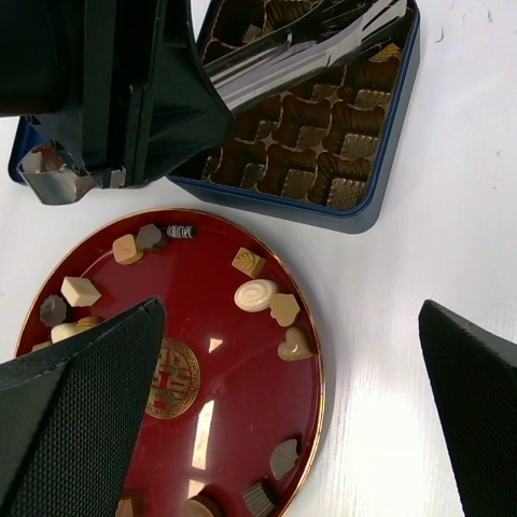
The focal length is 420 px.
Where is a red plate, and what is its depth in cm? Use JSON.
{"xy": [211, 444], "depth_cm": 35.3}
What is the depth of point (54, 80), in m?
0.143
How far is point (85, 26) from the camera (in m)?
0.133
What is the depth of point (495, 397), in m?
0.093
